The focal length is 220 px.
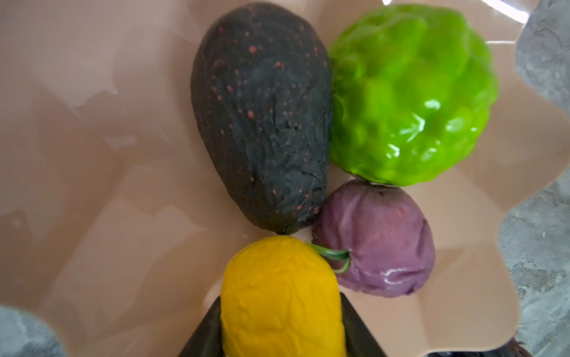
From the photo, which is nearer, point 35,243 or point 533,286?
point 35,243

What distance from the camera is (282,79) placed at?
71 mm

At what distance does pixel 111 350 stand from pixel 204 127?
0.075m

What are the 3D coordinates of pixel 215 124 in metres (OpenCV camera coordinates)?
(-0.024, -0.017, 0.074)

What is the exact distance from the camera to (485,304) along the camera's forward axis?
124 millimetres

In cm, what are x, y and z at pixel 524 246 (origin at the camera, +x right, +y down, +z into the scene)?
(27.7, 7.4, 25.6)

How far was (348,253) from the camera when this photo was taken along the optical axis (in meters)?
0.092

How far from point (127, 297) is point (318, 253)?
2.85 inches

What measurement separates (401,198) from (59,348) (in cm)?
18.0

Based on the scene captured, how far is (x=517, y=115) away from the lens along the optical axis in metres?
0.129

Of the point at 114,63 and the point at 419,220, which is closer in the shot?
the point at 114,63

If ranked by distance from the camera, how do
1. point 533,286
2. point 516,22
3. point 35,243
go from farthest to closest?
point 533,286, point 516,22, point 35,243

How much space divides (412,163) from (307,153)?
41 millimetres

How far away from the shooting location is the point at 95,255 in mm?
71

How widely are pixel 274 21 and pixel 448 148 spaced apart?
0.242 ft

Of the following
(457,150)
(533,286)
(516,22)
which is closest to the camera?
(457,150)

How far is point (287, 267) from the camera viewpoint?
3.00 inches

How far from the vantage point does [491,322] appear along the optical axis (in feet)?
0.395

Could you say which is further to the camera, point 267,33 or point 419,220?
point 419,220

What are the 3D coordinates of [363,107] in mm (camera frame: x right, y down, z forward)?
(29, -24, 81)

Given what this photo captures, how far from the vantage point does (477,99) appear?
0.078 m

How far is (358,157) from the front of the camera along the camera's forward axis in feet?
0.303
